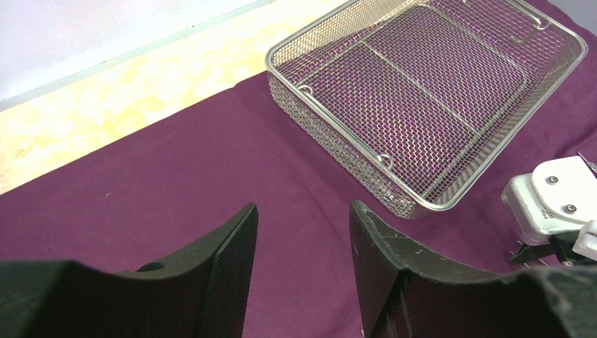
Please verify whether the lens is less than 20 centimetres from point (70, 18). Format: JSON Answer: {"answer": false}
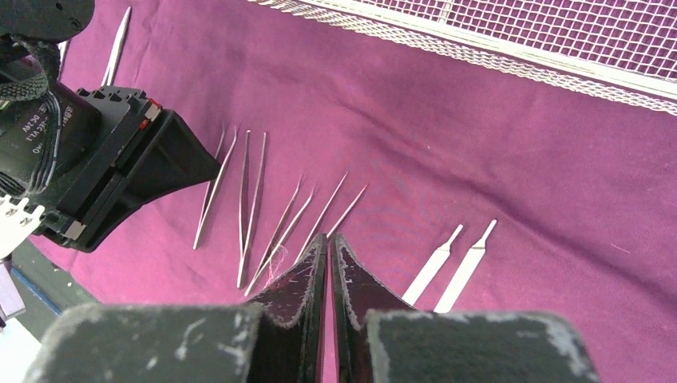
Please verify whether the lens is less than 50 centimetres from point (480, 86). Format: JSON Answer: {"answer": true}
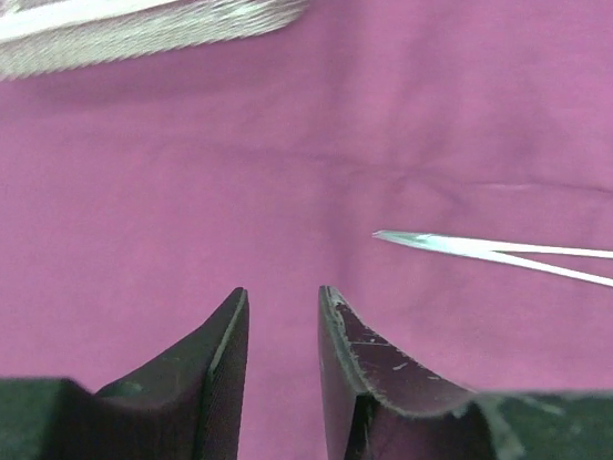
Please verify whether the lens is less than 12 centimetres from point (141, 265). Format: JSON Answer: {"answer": false}
